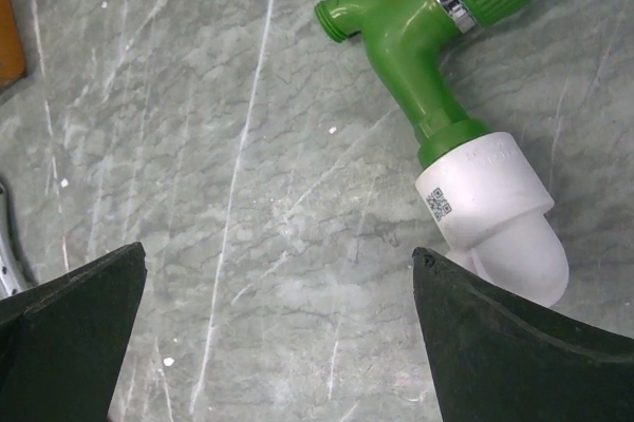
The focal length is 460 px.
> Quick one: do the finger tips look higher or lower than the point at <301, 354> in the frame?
higher
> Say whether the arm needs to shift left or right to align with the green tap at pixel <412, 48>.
right
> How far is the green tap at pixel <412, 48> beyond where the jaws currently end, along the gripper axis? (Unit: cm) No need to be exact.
8cm
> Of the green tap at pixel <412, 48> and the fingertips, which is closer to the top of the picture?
the green tap at pixel <412, 48>
